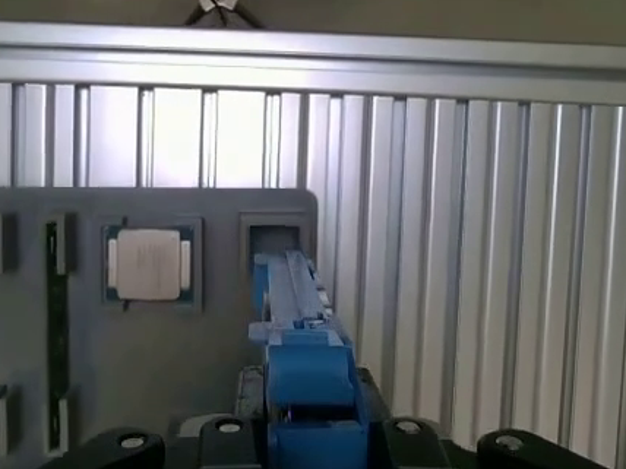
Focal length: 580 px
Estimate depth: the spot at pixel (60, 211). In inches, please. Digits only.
13.3
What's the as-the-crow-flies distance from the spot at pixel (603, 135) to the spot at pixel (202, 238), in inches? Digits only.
10.4
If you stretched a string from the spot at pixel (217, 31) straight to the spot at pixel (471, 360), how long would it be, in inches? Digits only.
10.4
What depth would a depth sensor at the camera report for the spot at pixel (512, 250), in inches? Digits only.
15.1
